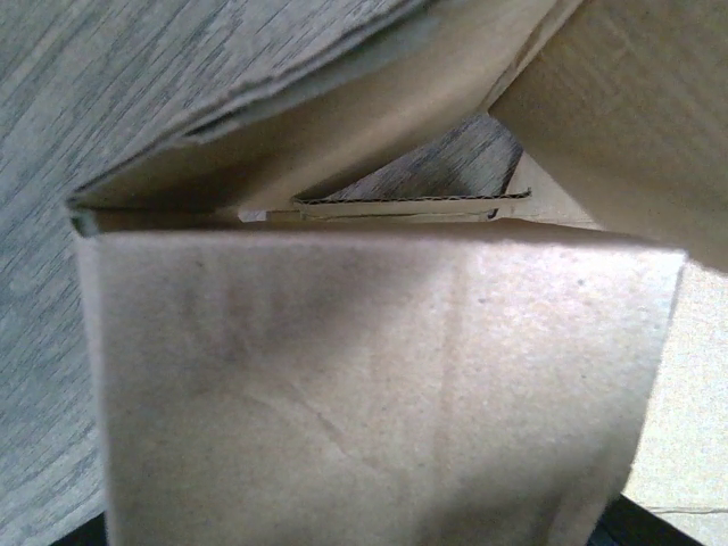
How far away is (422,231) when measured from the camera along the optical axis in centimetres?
4.3

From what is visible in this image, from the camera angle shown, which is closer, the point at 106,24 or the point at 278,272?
the point at 278,272

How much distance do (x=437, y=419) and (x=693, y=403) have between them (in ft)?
0.476

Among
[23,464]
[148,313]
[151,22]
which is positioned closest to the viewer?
[148,313]

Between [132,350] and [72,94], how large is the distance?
5.92 inches

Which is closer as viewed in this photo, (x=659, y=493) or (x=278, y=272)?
(x=278, y=272)

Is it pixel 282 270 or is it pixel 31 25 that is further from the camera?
pixel 31 25

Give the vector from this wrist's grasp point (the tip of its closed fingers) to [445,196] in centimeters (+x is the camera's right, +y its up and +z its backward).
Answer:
(2.4, 6.1, -4.9)

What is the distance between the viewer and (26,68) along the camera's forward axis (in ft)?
0.491

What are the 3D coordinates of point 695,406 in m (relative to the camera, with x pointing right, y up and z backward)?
(0.109, -0.043, -0.147)

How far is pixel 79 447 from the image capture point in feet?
0.553

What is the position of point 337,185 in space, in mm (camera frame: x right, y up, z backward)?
(-10, 28, -135)

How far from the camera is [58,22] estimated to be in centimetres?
14.6

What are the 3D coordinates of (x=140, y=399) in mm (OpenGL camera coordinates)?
(-22, -12, -42)

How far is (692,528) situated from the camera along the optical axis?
0.153 m

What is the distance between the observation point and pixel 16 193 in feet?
0.512

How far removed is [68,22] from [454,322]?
0.569 ft

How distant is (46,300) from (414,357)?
16.9 centimetres

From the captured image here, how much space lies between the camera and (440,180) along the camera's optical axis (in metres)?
0.143

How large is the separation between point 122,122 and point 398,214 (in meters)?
0.099

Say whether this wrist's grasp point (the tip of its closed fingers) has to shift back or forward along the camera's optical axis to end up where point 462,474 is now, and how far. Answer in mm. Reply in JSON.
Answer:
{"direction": "back", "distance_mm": 47}

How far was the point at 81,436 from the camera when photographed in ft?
0.550

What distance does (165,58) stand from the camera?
0.476ft

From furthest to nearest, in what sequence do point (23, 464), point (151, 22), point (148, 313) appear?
point (23, 464) → point (151, 22) → point (148, 313)

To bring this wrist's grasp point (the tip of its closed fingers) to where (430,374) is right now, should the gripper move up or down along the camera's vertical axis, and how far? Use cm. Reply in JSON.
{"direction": "up", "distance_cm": 2.5}

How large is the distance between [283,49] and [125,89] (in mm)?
55

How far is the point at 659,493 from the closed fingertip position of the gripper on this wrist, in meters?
0.121
